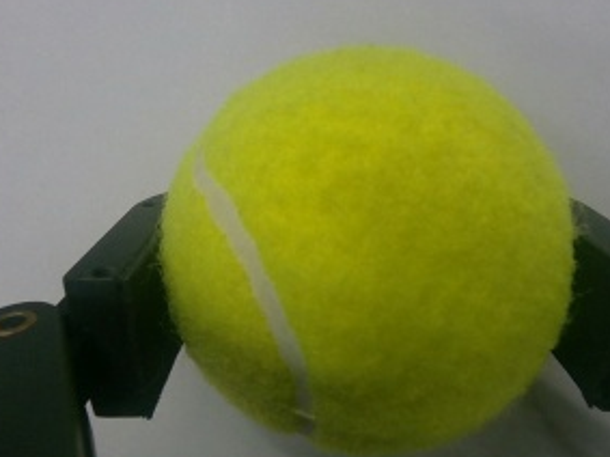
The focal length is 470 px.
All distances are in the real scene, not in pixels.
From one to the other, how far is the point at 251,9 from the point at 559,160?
105 mm

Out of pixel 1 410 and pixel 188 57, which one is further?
pixel 188 57

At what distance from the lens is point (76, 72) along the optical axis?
0.16 metres

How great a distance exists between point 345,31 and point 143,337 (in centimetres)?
11.0

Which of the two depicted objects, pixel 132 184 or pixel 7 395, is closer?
pixel 7 395

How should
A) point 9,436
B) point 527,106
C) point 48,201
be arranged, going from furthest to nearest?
point 48,201 → point 527,106 → point 9,436

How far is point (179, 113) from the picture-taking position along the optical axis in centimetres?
14.5

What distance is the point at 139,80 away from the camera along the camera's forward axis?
6.01 inches

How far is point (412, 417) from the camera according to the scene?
60 millimetres

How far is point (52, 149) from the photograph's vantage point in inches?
5.89

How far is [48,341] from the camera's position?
6.7 centimetres

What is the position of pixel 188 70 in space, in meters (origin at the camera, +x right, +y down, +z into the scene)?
(-0.037, -0.050, 0.150)

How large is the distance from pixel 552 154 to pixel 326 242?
0.09 meters

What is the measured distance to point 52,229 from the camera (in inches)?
5.48

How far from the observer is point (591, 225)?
8.2cm

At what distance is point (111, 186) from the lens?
0.14m

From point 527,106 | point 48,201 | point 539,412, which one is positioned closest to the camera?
point 539,412

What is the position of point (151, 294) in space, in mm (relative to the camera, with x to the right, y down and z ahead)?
(-26, 11, 80)

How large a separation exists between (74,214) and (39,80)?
55mm

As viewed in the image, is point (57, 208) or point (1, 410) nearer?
point (1, 410)

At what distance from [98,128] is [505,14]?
12.8cm

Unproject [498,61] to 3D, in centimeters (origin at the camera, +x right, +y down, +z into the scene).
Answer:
(5.4, -4.7, 12.9)
